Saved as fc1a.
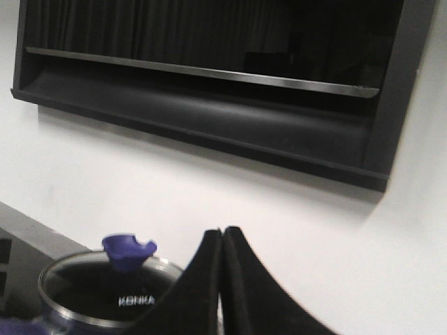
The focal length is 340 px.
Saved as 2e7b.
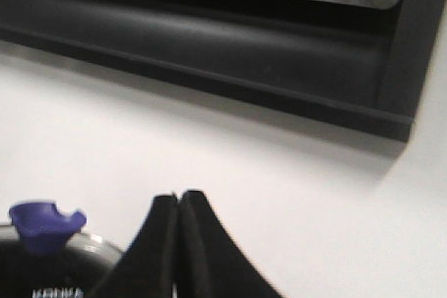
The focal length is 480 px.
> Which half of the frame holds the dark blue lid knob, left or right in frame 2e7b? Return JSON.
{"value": "left"}
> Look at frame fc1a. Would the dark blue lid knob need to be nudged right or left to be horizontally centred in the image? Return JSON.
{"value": "right"}
